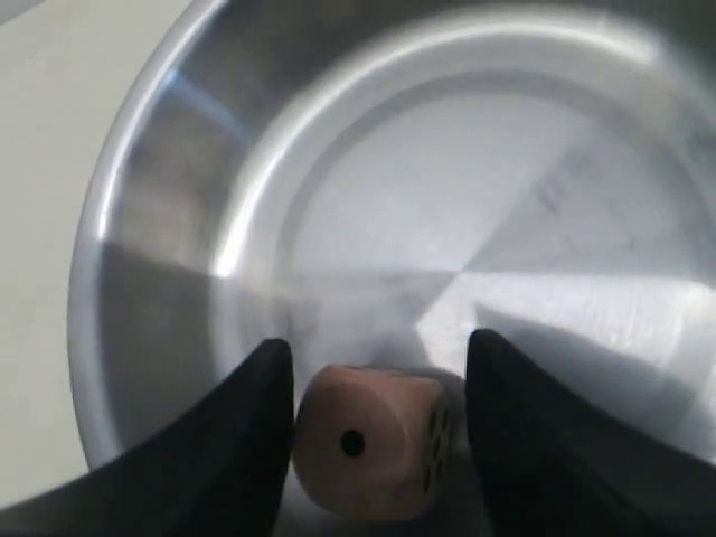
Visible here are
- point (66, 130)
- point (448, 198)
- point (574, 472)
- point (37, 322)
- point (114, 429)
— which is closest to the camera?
point (574, 472)

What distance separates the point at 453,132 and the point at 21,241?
0.18 meters

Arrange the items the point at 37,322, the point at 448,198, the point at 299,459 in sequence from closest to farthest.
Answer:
the point at 299,459 → the point at 448,198 → the point at 37,322

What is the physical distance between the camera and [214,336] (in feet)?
0.55

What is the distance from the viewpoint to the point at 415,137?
0.559ft

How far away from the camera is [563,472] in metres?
0.07

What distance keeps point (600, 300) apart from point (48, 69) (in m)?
0.24

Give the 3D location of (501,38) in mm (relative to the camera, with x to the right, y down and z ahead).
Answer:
(42, -61, 163)

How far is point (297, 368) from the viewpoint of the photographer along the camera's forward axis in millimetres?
165

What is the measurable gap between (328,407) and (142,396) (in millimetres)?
57

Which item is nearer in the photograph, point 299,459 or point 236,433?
point 236,433

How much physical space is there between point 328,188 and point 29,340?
129 millimetres

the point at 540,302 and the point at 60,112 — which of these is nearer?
the point at 540,302

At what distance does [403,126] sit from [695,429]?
4.35 inches

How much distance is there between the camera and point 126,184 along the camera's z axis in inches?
5.99

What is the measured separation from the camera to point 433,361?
15.3cm

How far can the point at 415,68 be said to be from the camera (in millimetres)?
174

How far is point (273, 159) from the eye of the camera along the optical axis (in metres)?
0.18

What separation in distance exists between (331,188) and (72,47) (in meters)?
0.15

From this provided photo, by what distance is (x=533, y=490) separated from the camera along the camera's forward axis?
79mm

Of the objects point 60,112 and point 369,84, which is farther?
point 60,112

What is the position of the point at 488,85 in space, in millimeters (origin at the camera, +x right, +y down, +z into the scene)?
(39, -48, 165)

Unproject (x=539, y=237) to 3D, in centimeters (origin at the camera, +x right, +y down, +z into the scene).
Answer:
(5.0, -0.2, 15.1)
